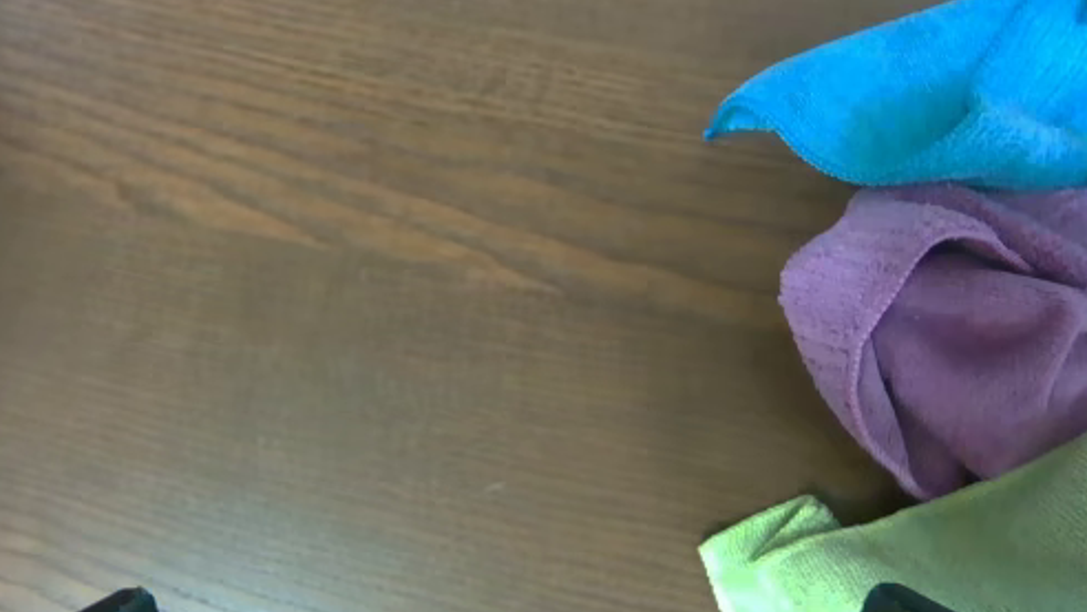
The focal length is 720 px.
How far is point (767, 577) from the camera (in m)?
0.264
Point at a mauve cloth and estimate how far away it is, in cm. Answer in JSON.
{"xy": [999, 314], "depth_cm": 25.2}
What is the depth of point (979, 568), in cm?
24.1
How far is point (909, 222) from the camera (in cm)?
25.0
